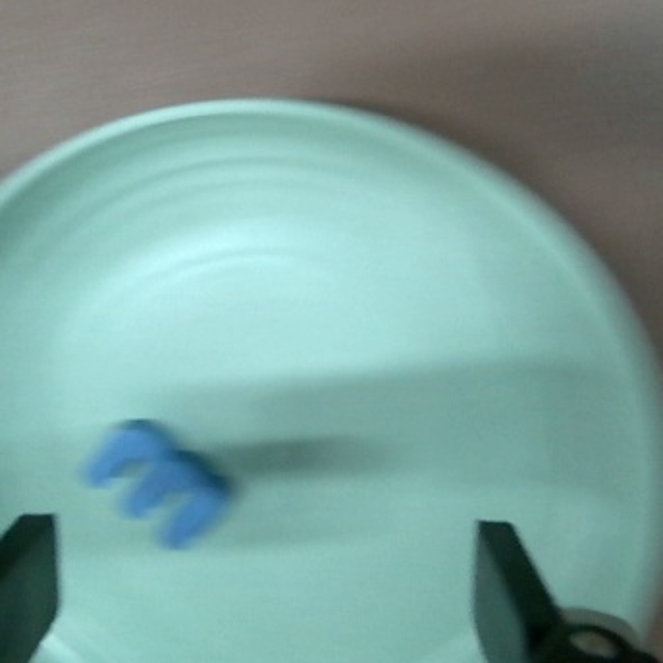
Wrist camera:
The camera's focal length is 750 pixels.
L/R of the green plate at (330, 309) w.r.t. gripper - Right
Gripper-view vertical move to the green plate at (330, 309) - Up
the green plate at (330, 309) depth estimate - 19.6cm
